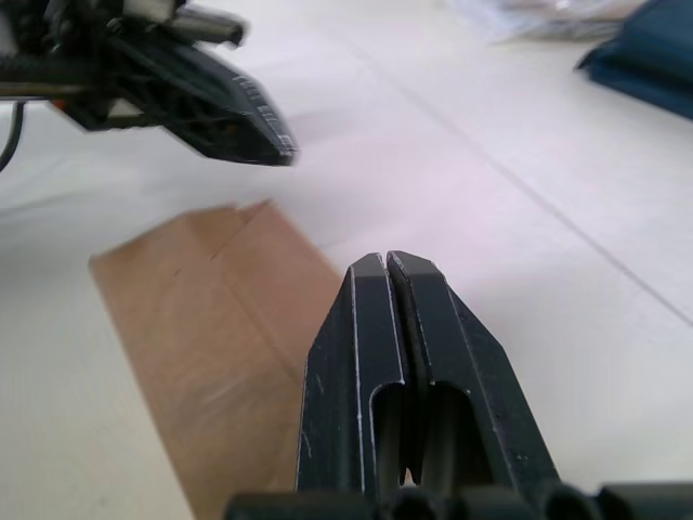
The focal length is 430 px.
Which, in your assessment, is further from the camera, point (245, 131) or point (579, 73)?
point (579, 73)

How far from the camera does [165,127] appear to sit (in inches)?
6.06

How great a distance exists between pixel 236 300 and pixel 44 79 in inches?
3.94

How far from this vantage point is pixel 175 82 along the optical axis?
0.14m

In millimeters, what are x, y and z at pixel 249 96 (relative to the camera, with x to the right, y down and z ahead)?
(-34, -55, 143)

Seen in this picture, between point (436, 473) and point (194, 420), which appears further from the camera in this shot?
point (194, 420)

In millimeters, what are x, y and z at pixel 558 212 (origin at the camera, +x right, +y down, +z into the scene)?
(133, -30, 270)

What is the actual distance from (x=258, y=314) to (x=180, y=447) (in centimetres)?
4.0

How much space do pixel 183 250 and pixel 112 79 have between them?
69 mm

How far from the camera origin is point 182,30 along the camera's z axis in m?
0.17

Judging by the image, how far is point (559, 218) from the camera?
0.27m

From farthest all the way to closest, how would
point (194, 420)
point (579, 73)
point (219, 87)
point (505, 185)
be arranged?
point (579, 73) > point (505, 185) > point (219, 87) > point (194, 420)

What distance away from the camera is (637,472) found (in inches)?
6.34

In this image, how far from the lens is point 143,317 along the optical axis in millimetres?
128

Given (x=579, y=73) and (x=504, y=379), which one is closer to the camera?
(x=504, y=379)

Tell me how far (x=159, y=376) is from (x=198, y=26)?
5.65 inches

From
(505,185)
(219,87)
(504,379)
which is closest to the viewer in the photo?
(504,379)

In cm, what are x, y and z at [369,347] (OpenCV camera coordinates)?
(0.3, 1.3, 6.3)

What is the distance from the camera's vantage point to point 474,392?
59 millimetres

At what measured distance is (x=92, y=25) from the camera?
140mm

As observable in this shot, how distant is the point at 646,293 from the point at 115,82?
26.8 cm

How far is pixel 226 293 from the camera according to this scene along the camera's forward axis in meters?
0.13
